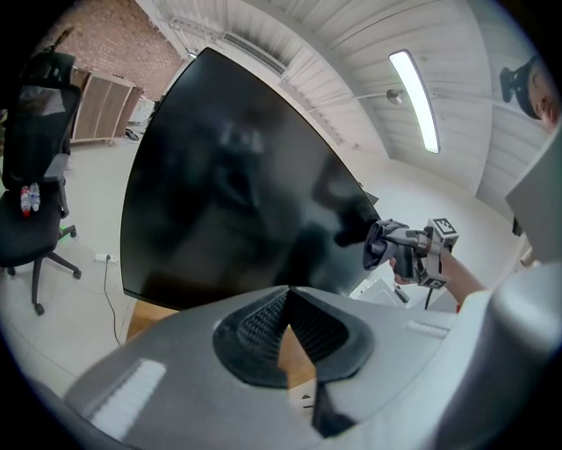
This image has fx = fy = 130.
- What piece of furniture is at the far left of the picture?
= A black office chair
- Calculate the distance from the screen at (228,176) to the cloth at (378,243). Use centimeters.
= 31
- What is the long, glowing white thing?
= A ceiling light
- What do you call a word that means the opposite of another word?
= An antonym
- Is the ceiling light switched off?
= No, it's on
